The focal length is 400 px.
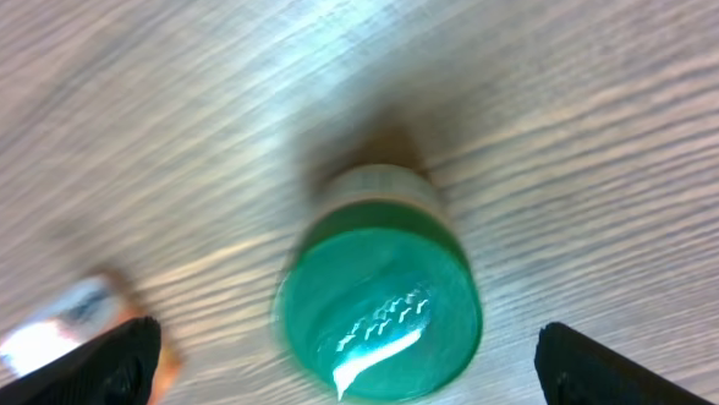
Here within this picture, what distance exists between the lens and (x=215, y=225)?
0.21 metres

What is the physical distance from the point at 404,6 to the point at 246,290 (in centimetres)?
16.6

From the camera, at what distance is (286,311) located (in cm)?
12.4

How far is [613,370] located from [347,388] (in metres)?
0.08

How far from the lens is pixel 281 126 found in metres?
0.19

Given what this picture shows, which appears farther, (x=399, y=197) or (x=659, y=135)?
(x=659, y=135)

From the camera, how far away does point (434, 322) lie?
0.393 ft

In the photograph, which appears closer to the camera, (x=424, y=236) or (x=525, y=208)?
(x=424, y=236)

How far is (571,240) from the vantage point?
0.20m

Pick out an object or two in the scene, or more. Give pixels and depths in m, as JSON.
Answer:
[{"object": "green lid", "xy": [378, 313], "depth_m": 0.119}]

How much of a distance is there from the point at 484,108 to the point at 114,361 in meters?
0.17

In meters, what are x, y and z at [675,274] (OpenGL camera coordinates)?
(0.160, -0.036, -0.203)

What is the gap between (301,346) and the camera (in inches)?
4.95

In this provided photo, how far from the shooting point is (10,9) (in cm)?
18.1

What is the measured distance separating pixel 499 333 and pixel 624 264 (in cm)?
7.2

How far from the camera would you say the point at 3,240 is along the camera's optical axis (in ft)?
0.73

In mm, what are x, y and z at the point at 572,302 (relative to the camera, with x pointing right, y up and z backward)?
(112, -53, -211)

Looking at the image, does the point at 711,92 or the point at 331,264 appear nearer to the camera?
the point at 331,264
